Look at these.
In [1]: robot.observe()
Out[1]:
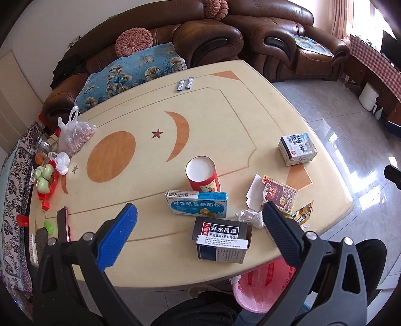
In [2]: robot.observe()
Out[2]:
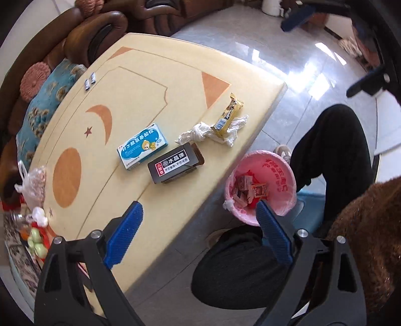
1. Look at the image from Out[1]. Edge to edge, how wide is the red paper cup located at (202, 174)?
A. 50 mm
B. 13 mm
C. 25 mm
A
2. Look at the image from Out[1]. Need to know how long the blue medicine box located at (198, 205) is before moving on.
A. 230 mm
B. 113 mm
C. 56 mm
B
